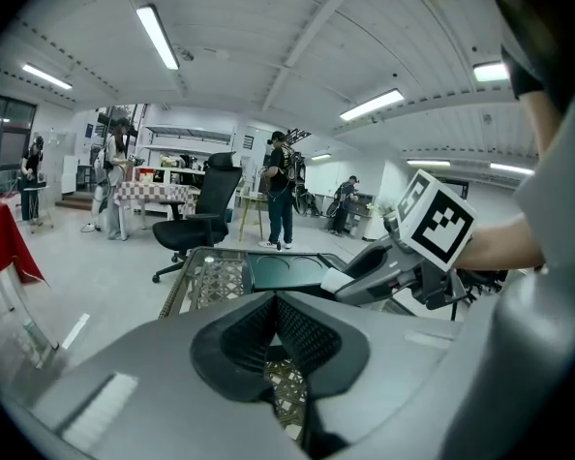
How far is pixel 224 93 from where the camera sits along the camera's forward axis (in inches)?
88.40

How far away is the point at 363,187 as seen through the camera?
3967mm

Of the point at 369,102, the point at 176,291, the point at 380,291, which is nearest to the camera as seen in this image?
the point at 380,291

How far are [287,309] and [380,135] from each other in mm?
4442

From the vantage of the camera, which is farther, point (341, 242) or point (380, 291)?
point (341, 242)

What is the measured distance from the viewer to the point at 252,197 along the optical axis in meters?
2.191

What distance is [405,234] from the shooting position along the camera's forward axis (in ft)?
0.381

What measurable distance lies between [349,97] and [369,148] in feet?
7.103

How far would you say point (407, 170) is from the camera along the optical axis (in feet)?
12.255

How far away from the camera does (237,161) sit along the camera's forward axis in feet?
9.797

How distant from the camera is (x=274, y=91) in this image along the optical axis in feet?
6.580

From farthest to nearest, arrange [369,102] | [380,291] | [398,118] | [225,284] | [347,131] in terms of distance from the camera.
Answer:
[347,131] > [398,118] > [369,102] > [225,284] > [380,291]

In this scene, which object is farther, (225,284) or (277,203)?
(277,203)

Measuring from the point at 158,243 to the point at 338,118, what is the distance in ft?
14.014

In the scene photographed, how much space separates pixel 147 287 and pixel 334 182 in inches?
211.90

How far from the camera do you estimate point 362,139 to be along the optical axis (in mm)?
3511

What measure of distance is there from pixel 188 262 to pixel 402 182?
535.4cm

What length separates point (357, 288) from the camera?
17.3cm

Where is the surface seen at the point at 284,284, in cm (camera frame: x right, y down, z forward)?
(-0.6, 11.6, 30.4)

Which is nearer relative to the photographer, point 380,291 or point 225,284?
point 380,291

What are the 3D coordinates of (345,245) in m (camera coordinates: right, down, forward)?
(1.305, 0.357, 3.225)

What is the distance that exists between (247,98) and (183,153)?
1897 millimetres

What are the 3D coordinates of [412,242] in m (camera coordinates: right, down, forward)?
(0.114, 0.013, 0.112)
